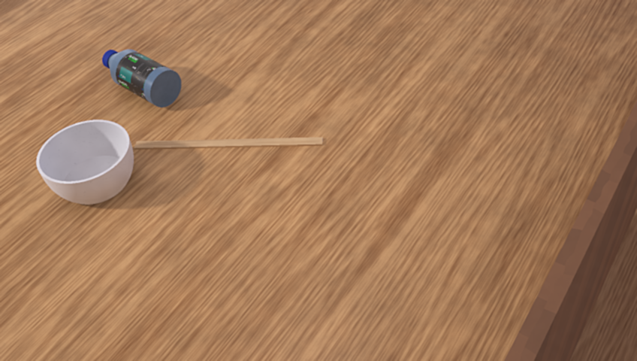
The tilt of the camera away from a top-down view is 44°.
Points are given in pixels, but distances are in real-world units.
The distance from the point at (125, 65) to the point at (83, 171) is 184mm.
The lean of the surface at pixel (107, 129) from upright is 3°.
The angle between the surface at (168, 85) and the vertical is 0°.
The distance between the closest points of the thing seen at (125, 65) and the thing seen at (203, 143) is 65mm.
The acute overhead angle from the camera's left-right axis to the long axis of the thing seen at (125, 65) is 40°.
